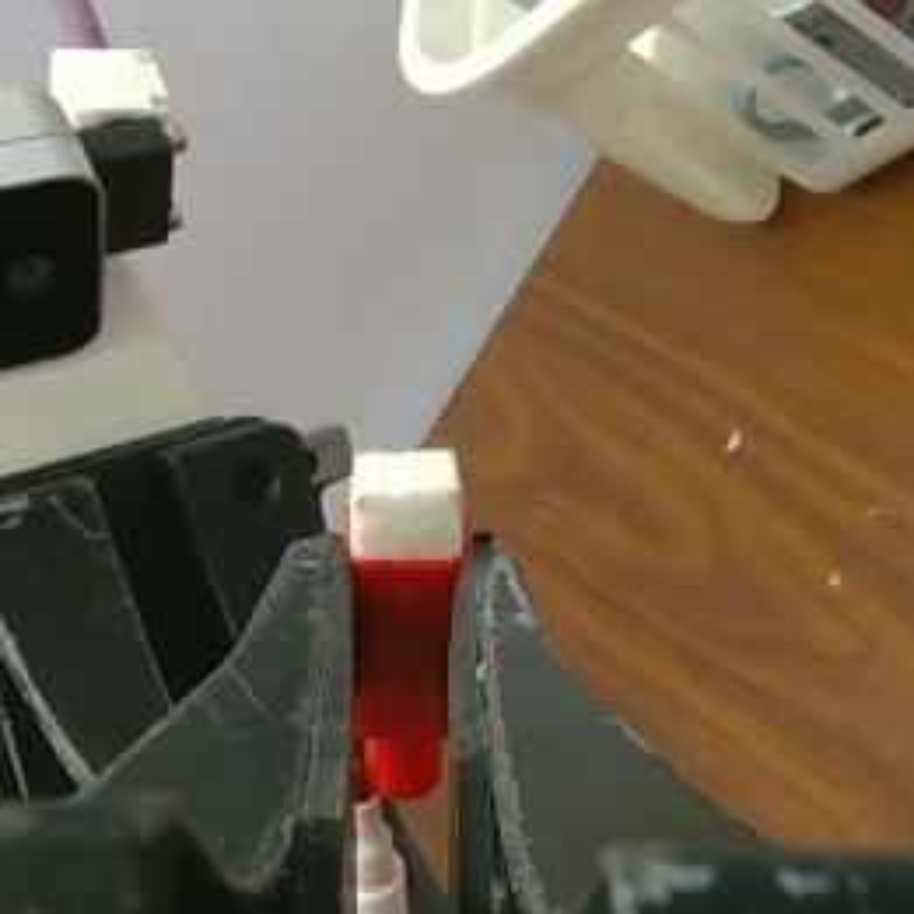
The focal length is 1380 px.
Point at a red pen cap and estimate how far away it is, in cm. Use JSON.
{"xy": [400, 653], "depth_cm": 13.2}
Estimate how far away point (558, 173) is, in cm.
74.9
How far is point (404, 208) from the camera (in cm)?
72.8
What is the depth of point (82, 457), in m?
0.23
